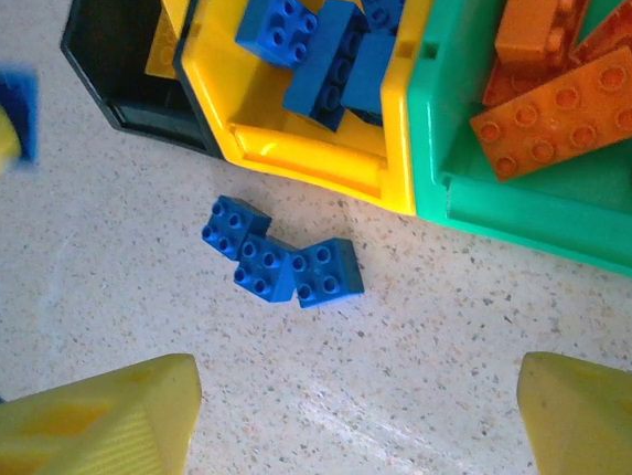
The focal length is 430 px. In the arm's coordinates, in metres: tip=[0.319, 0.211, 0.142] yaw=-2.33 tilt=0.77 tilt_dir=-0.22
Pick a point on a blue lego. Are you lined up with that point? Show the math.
Blue lego: at (277, 27)
Going straight down, the gripper lands at: (478, 327)
Gap right in the image ≈ -0.075 m
Gap up in the image ≈ 0.146 m
Image right, in the arm's axes = (cos(yaw), sin(yaw)) = (cos(-2.33), sin(-2.33)) = (-0.688, -0.725)
Image up, in the arm's axes = (-sin(yaw), cos(yaw)) = (0.725, -0.688)
Move = gap right × image right + gap up × image up = -0.075 × (-0.688, -0.725) + 0.146 × (0.725, -0.688) = (0.157, -0.046) m
Goal = tip + move = (0.319, 0.211) + (0.157, -0.046) = (0.476, 0.165) m
Length of the move = √(0.157² + (-0.046)²) = 0.164 m
Lined up (within 0.02 m)? 0.164 ≥ 0.02, so no
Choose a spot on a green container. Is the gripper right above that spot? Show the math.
Green container: at (578, 210)
Going straight down, the gripper lands at: (478, 327)
Gap right in the image ≈ 0.048 m
Gap up in the image ≈ 0.045 m
Image right, in the arm's axes = (cos(yaw), sin(yaw)) = (cos(-2.33), sin(-2.33)) = (-0.688, -0.725)
Image up, in the arm's axes = (-sin(yaw), cos(yaw)) = (0.725, -0.688)
Move = gap right × image right + gap up × image up = 0.048 × (-0.688, -0.725) + 0.045 × (0.725, -0.688) = (0.000, -0.066) m
Goal = tip + move = (0.319, 0.211) + (0.000, -0.066) = (0.319, 0.145) m
Length of the move = √(0.000² + (-0.066)²) = 0.066 m
Lined up (within 0.02 m)? 0.066 ≥ 0.02, so no
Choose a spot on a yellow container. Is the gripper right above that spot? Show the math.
Yellow container: at (361, 160)
Going straight down, the gripper lands at: (478, 327)
Gap right in the image ≈ -0.038 m
Gap up in the image ≈ 0.077 m
Image right, in the arm's axes = (cos(yaw), sin(yaw)) = (cos(-2.33), sin(-2.33)) = (-0.688, -0.725)
Image up, in the arm's axes = (-sin(yaw), cos(yaw)) = (0.725, -0.688)
Move = gap right × image right + gap up × image up = -0.038 × (-0.688, -0.725) + 0.077 × (0.725, -0.688) = (0.082, -0.025) m
Goal = tip + move = (0.319, 0.211) + (0.082, -0.025) = (0.401, 0.186) m
Length of the move = √(0.082² + (-0.025)²) = 0.086 m
Lined up (within 0.02 m)? 0.086 ≥ 0.02, so no
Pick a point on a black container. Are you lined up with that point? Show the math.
Black container: at (115, 10)
Going straight down, the gripper lands at: (478, 327)
Gap right in the image ≈ -0.210 m
Gap up in the image ≈ 0.202 m
Image right, in the arm's axes = (cos(yaw), sin(yaw)) = (cos(-2.33), sin(-2.33)) = (-0.688, -0.725)
Image up, in the arm's axes = (-sin(yaw), cos(yaw)) = (0.725, -0.688)
Move = gap right × image right + gap up × image up = -0.210 × (-0.688, -0.725) + 0.202 × (0.725, -0.688) = (0.291, 0.013) m
Goal = tip + move = (0.319, 0.211) + (0.291, 0.013) = (0.610, 0.224) m
Length of the move = √(0.291² + 0.013²) = 0.291 m
Lined up (within 0.02 m)? 0.291 ≥ 0.02, so no
